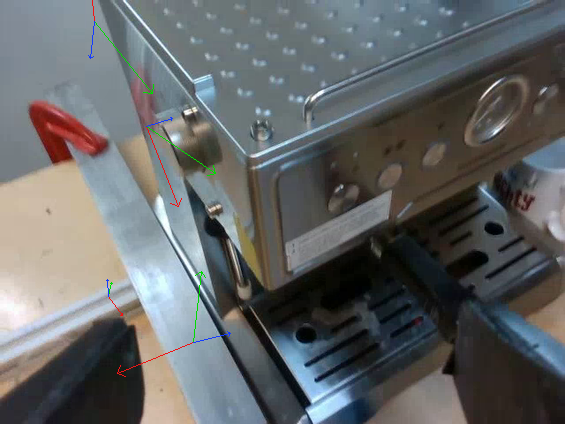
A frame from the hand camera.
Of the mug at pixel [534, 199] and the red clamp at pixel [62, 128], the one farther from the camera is the red clamp.
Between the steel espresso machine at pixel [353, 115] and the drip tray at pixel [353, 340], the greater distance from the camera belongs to the drip tray.
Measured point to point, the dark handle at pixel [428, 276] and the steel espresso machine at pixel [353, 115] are 13.8 centimeters apart.
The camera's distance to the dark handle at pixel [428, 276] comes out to 33.5 centimeters.
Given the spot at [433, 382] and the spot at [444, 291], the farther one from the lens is the spot at [433, 382].
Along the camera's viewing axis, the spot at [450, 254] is 52.1 centimeters out.
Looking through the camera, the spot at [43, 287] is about 59.6 centimeters away.
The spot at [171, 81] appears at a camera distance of 28.2 centimeters.
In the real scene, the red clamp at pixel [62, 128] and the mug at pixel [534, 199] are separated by 56.3 centimeters, point to point.
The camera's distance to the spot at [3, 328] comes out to 56.4 centimeters.
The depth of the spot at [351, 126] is 24.3 centimeters.
